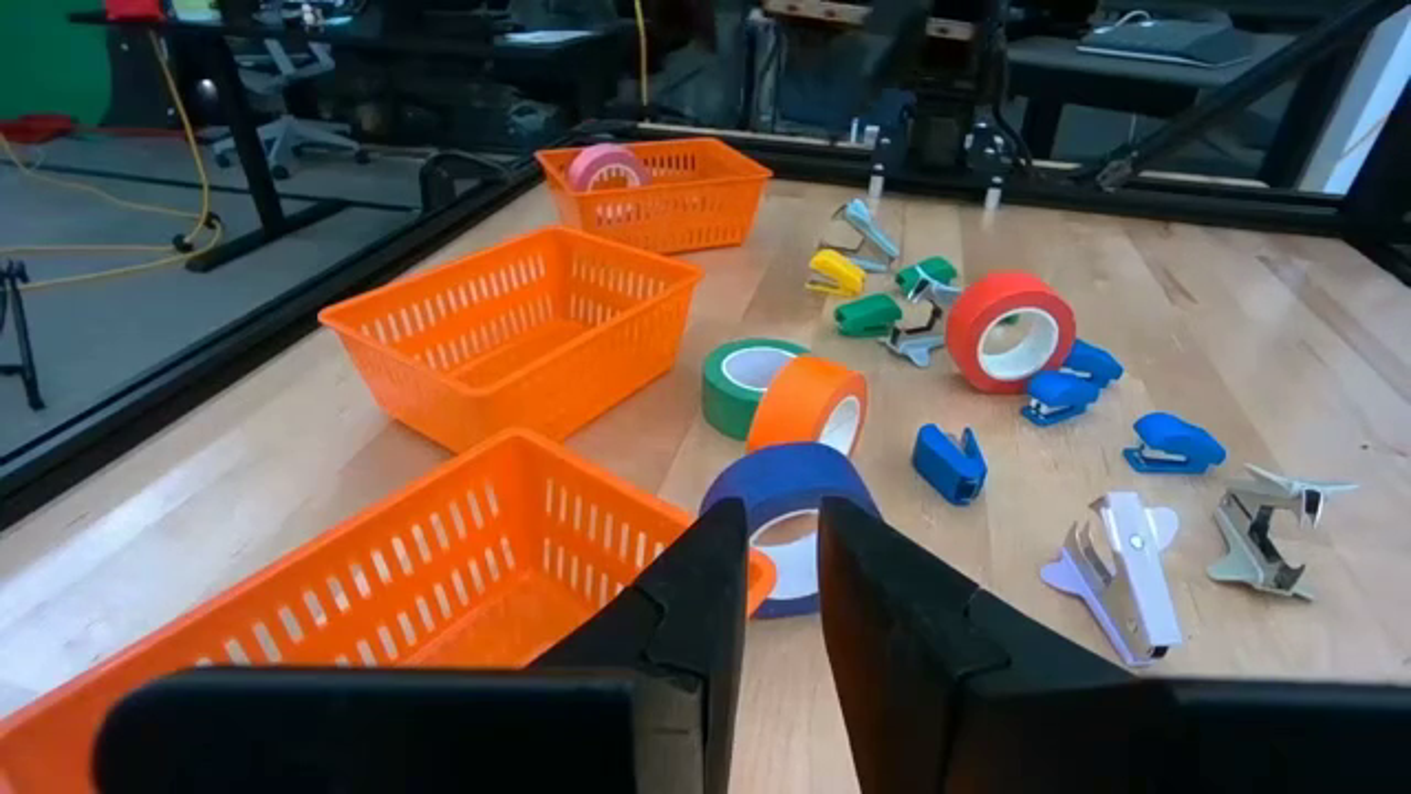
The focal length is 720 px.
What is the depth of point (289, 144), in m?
3.494
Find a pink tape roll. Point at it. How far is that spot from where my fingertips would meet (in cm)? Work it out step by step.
Where the fingertips would meet: at (778, 528), depth ~ 11.0 cm
Pink tape roll: at (602, 168), depth ~ 53.1 cm
Ahead = object depth - fingertip depth = 53.1 - 11.0 = 42.1 cm
Right of the fingertips ~ -9.1 cm
Down from the fingertips ~ -19.4 cm
Total distance = sqrt(ahead**2 + right**2 + down**2) = sqrt(42.1**2 + (-9.1)**2 + (-19.4)**2) = 47.2 cm
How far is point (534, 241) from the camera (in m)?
0.409
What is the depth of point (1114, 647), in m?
0.251
